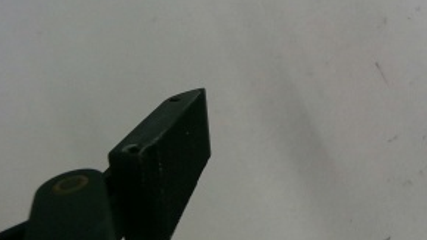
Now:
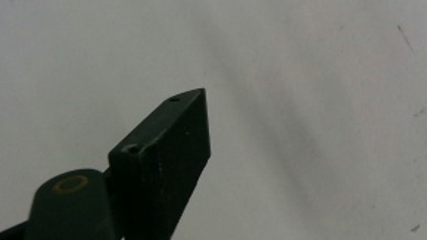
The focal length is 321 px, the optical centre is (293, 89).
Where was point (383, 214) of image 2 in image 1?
[360, 226]
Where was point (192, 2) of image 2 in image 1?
[197, 38]
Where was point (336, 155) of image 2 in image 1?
[320, 174]
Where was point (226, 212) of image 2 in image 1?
[223, 223]
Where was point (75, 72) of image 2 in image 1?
[93, 98]
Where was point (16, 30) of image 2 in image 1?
[43, 59]
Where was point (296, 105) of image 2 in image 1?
[287, 130]
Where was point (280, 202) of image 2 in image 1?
[271, 215]
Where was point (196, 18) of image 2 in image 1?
[201, 52]
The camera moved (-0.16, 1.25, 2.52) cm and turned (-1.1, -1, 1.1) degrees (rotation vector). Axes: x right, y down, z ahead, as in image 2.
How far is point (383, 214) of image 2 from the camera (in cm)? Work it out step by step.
Same point in image 1: (360, 226)
Lens distortion: small
With the camera's turn undone = (360, 226) rotated by (1.1, 1, -1.1) degrees = (368, 218)
Shift in x = 368 - 383 = -15 px
Pixels from centre = 368 - 293 = 75 px
Depth = (focal length × move right - pixels from centre × move ahead) / shift = (321 × (-0.16) - 75 × 2.52) / (-15) = (-51.36 - 189) / (-15) = -240.36 / (-15) = 16.0 cm
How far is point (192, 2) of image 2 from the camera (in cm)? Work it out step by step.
Same point in image 1: (197, 38)
Lens distortion: small
With the camera's turn undone = (197, 38) rotated by (1.1, 1, -1.1) degrees = (202, 34)
Shift in y = 34 - 2 = 32 px
Pixels from centre = 34 - 89 = -55 px
Depth = (focal length × move down - pixels from centre × move ahead) / shift = (321 × 1.25 - (-55) × 2.52) / 32 = (401.25 - (-138.6)) / 32 = 539.85 / 32 = 16.9 cm
